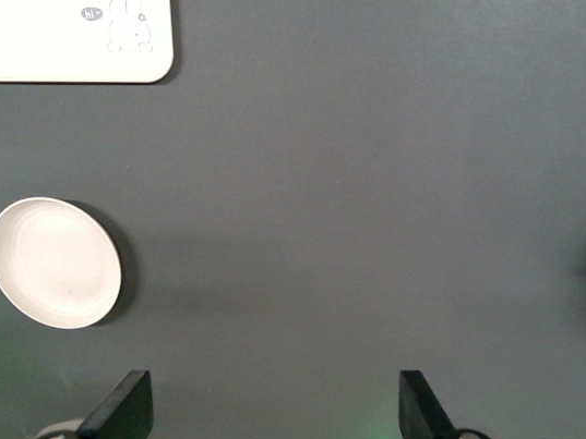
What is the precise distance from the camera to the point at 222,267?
592mm

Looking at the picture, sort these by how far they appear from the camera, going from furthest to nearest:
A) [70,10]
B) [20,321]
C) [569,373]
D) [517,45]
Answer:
[20,321]
[569,373]
[70,10]
[517,45]

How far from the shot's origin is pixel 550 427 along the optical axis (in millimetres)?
601

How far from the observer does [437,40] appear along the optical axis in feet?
1.614

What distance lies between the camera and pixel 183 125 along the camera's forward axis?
0.548 m

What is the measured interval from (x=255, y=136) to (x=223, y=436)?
0.478m

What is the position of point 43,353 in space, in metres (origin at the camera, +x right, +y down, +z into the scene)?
(-0.399, 0.214, 0.662)

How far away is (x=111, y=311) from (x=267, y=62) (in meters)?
0.422

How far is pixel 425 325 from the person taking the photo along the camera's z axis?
0.581m

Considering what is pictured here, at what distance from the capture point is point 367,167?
21.11 inches

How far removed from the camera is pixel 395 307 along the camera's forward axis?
580 mm

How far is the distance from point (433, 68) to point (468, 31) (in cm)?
5.3

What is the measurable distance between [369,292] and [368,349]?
8.9 cm

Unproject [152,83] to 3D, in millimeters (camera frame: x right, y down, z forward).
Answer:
(-177, -172, 539)

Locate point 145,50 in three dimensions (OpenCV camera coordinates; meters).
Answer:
(-0.182, -0.208, 0.528)

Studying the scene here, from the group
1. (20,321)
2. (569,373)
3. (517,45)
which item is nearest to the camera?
(517,45)

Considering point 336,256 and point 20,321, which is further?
point 20,321

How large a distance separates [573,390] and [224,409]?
1.690ft

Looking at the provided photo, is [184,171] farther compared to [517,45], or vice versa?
[184,171]

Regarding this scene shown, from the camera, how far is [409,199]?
1.774 ft

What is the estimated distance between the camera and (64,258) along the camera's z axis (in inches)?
24.01

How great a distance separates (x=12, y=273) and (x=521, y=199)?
0.712m

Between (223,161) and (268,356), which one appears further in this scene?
(268,356)
